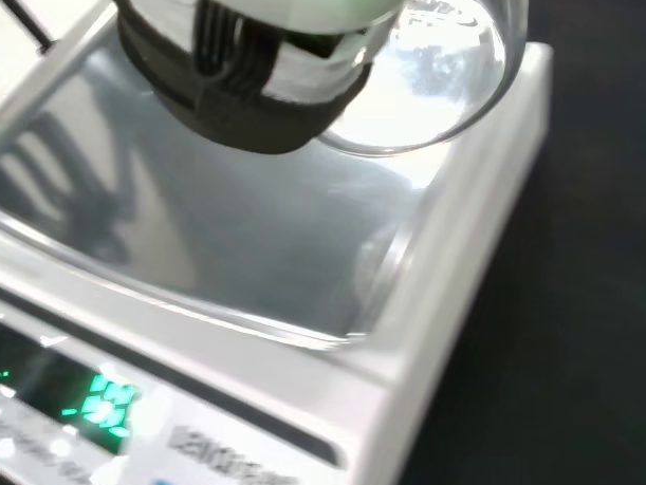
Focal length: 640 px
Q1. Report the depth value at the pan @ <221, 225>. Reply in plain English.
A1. The depth is 9.8 inches.

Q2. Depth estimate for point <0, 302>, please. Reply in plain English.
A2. Roughly 9.7 inches from the viewpoint.

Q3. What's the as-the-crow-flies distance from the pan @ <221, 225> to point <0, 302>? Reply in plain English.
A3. Close to 3.4 inches.

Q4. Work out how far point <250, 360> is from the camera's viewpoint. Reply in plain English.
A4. 8.3 inches, roughly.

